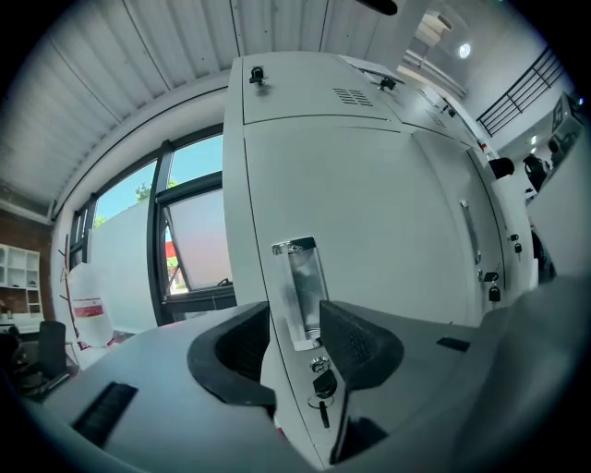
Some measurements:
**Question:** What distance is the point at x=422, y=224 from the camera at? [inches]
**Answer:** Depth: 5.8 in.

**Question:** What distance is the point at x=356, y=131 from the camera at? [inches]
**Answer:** Depth: 6.8 in.

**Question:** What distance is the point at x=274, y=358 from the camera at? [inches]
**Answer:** Depth: 4.4 in.

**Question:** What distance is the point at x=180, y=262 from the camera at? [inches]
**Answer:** Depth: 40.7 in.

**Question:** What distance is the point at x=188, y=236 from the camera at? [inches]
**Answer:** Depth: 40.6 in.

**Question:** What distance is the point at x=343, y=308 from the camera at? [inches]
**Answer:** Depth: 3.1 in.

